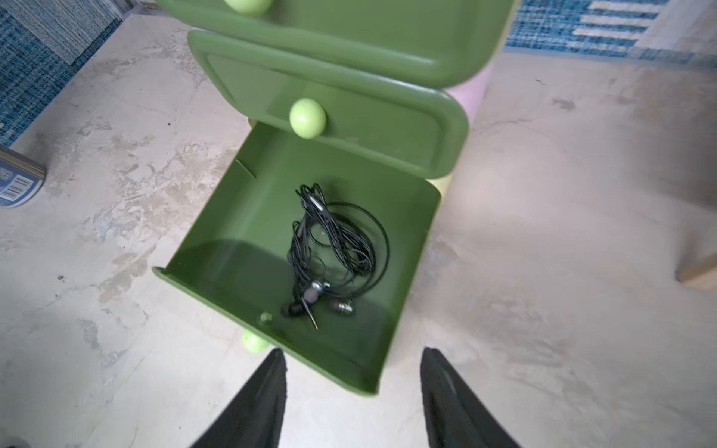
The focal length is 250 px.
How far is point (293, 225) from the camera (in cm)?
26.0
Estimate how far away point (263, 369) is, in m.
0.082
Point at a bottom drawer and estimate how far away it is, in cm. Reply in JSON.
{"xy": [230, 266], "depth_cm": 26.3}
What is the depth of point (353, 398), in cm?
21.1
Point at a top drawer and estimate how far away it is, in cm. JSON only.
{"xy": [424, 42], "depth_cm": 10.1}
